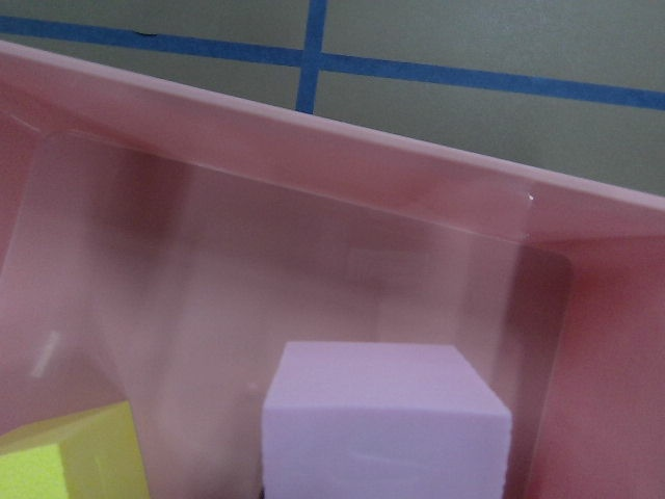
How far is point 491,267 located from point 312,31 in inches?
6.44

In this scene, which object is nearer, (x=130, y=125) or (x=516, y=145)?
(x=130, y=125)

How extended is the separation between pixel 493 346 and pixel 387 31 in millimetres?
182

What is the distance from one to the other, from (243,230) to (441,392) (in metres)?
0.168

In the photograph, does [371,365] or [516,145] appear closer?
[371,365]

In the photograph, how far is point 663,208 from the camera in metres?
0.156

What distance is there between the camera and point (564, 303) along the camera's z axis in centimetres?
25.4

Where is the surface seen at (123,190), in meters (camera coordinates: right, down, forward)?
(-0.115, -0.031, 0.263)

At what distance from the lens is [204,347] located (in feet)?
0.842

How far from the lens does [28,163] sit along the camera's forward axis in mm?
263

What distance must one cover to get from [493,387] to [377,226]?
10.4 centimetres

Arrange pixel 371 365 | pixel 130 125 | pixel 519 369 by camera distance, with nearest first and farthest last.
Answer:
pixel 371 365 < pixel 130 125 < pixel 519 369

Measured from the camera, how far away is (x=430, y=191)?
0.673 feet

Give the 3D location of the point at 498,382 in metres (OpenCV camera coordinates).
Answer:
(0.087, 0.071, 0.252)

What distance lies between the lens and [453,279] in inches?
10.07

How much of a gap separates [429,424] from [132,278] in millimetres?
201

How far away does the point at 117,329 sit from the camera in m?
0.259

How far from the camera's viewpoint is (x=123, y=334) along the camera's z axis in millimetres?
258

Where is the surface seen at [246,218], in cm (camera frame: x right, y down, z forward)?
(-4.7, -1.6, 26.0)

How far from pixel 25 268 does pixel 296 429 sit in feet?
0.729

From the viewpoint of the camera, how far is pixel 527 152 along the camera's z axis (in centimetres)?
26.1

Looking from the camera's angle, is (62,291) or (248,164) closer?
(248,164)

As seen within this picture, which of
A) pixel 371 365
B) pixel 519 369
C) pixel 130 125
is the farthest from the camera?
pixel 519 369
